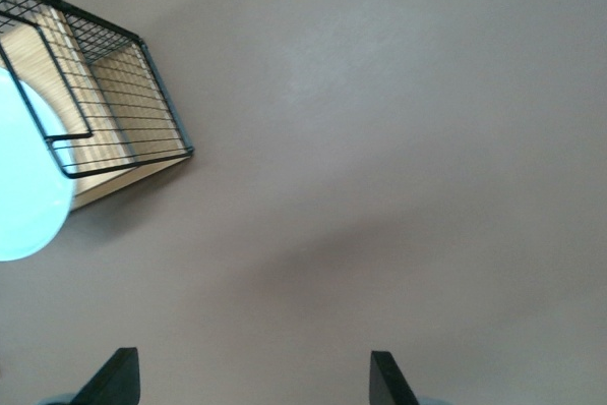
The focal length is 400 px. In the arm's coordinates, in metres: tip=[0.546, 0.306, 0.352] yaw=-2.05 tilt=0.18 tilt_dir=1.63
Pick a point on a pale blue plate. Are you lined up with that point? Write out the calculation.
Pale blue plate: pixel (13, 193)
Where the gripper would land: (316, 204)
Gap right in the picture ≈ -0.284 m
Gap up in the picture ≈ 0.037 m
Picture right, in the arm's axes = (cos(yaw), sin(yaw)) = (cos(-2.05), sin(-2.05)) = (-0.461, -0.887)
Picture up, in the arm's axes = (-sin(yaw), cos(yaw)) = (0.887, -0.461)
Move = gap right × picture right + gap up × picture up = -0.284 × (-0.461, -0.887) + 0.037 × (0.887, -0.461) = (0.164, 0.235) m
Target = tip + move = (0.546, 0.306) + (0.164, 0.235) = (0.710, 0.541) m
Distance to move = √(0.164² + 0.235²) = 0.287 m
Lined up (within 0.02 m)? 0.287 ≥ 0.02, so no
